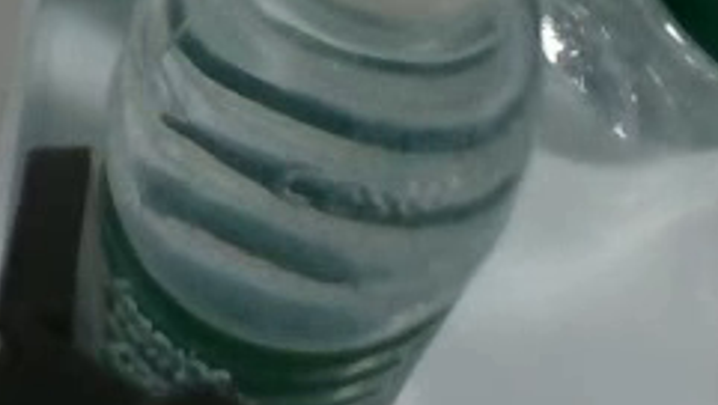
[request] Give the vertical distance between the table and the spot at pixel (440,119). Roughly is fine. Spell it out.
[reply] Fifteen centimetres.
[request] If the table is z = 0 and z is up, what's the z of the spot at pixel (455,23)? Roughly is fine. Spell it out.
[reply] Seventeen centimetres.
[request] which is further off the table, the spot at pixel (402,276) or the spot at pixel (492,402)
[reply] The spot at pixel (402,276).
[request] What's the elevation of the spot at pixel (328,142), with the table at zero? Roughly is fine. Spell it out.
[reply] Fifteen centimetres.
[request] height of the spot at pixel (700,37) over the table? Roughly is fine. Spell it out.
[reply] Five centimetres.
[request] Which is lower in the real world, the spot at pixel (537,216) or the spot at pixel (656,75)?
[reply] The spot at pixel (537,216).
